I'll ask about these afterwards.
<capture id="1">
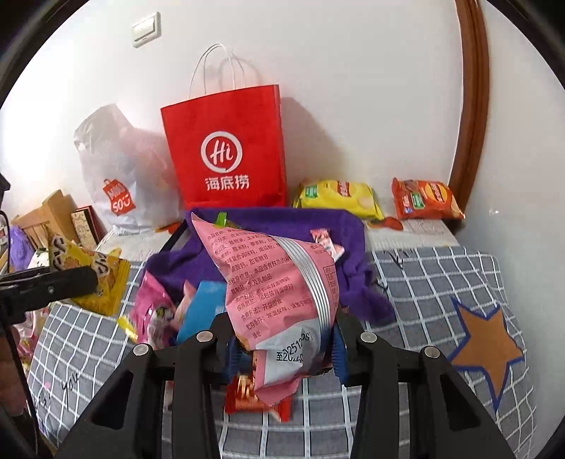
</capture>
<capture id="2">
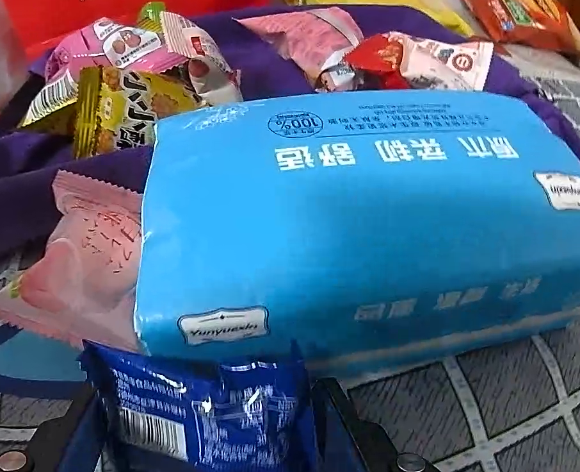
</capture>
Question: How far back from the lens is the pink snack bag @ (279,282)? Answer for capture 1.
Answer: around 8.3 cm

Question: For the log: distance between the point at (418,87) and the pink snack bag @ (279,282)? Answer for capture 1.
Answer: around 54.3 cm

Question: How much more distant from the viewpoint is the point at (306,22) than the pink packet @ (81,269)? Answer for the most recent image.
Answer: around 9.7 cm

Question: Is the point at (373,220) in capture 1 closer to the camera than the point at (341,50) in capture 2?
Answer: no

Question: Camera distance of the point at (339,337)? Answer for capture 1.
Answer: around 8.0 cm

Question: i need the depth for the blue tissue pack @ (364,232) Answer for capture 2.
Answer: around 9.2 cm

